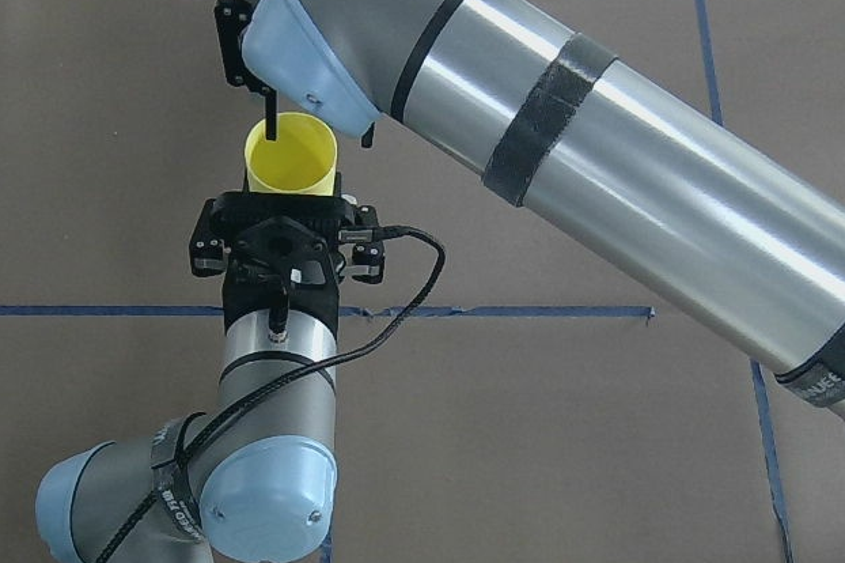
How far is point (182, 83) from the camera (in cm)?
98.7
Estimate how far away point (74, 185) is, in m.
0.943
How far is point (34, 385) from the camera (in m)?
0.867
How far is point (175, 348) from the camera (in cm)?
88.6
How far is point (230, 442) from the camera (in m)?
0.548
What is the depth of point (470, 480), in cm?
84.3
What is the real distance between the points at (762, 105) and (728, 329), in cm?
67.2
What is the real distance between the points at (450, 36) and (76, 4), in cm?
75.3
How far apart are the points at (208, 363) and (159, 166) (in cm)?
22.4
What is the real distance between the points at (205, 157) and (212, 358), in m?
0.224
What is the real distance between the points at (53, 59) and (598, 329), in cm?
62.7
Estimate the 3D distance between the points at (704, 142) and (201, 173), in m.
0.630
